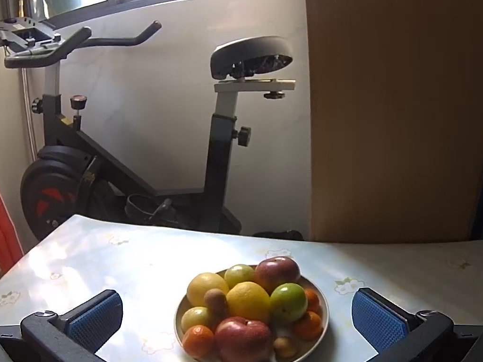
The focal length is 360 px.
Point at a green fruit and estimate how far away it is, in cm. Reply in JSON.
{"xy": [288, 301], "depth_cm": 41.0}
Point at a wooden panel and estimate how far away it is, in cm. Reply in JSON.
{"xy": [396, 67], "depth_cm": 46.6}
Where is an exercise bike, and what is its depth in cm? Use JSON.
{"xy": [114, 166], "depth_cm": 105.4}
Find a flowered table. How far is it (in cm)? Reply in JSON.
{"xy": [141, 271], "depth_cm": 57.9}
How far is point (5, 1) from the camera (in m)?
1.182
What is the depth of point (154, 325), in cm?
46.4
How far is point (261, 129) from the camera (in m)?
1.204
